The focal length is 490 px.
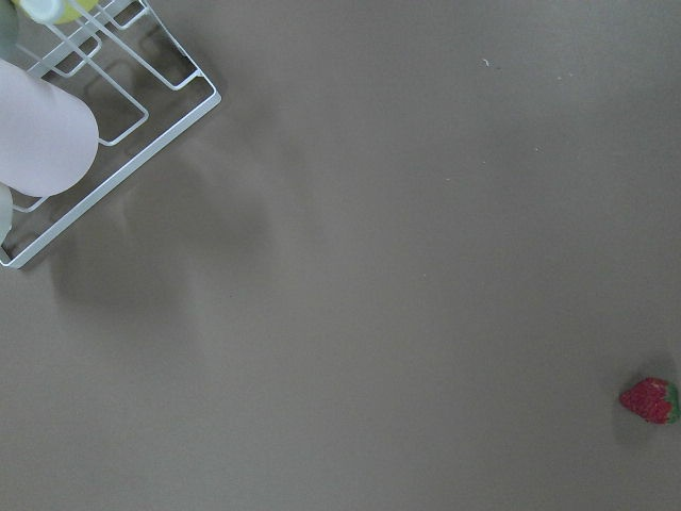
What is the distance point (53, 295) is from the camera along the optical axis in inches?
16.01

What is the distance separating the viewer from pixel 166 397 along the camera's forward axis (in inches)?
15.27

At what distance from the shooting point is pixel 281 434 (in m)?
0.378

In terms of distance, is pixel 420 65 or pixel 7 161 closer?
pixel 7 161

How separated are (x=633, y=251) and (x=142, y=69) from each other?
43.0cm

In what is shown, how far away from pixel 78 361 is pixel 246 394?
0.460ft

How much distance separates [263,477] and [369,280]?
0.170 m

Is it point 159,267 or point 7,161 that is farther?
point 159,267

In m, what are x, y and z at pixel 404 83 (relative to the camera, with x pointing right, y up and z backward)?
(0.053, 0.145, -0.412)

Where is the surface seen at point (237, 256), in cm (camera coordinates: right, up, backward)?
(-8.3, 0.2, -40.0)

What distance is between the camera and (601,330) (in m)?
0.372

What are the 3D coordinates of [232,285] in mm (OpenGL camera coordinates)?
(-87, -22, -397)

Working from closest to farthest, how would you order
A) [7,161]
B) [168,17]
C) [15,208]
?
[7,161]
[15,208]
[168,17]

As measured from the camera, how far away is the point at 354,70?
41.6 cm

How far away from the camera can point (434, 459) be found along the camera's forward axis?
36.8 centimetres

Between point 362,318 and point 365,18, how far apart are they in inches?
10.02

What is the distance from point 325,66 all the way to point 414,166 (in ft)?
0.380

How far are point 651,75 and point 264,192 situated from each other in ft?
1.076

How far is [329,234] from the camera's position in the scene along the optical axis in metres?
0.398

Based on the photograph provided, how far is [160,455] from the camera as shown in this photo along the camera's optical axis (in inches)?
15.04

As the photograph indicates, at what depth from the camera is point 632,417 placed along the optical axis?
362mm

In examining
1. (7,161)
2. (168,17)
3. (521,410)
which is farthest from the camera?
(168,17)
